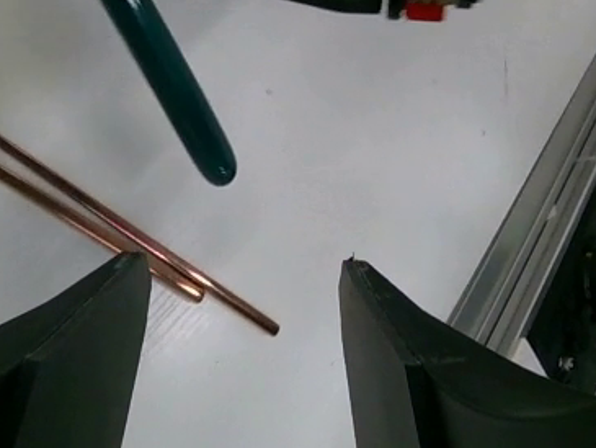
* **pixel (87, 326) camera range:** 0.104 m
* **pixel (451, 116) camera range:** 0.433 m
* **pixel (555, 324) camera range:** 0.493 m
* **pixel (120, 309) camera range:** 0.127 m
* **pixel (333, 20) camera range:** 0.362 m
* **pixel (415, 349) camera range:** 0.092 m
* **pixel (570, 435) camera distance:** 0.045 m
